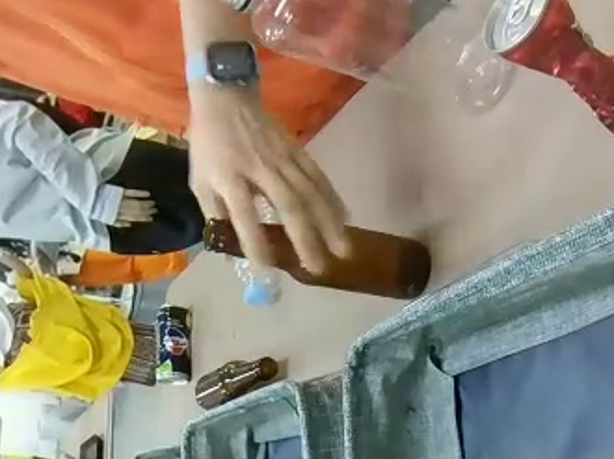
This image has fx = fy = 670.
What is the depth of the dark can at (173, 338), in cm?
117.2
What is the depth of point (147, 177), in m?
1.431
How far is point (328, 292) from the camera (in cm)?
72.2
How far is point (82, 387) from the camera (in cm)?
261.5
